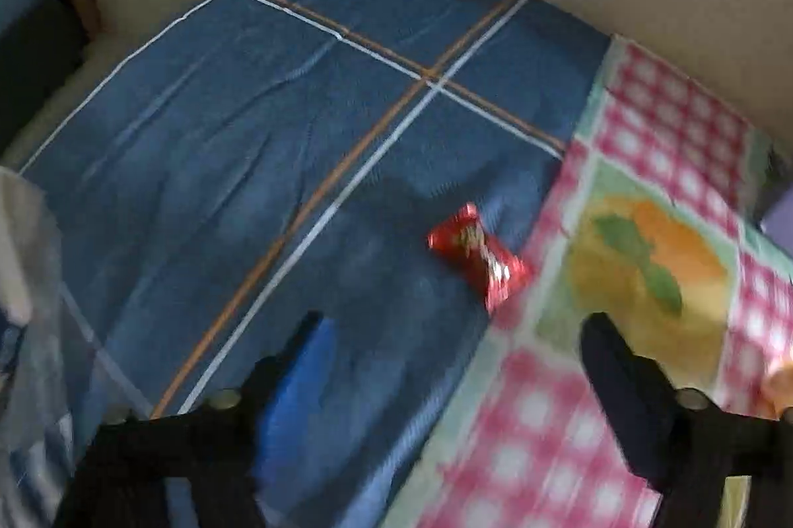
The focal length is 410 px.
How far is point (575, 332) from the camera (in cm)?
17.4
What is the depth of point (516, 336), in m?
0.169
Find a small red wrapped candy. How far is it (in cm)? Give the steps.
Location: (481, 253)
Opposite edges: (446, 219), (511, 293)
Size in the image = √((511 - 446)² + (293 - 219)²) = 98 px
True size ≈ 4.3 cm
Depth = focal length × true size / size in the image = 410 × 4.3 / 98 = 18.0 cm
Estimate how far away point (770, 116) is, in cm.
26.7
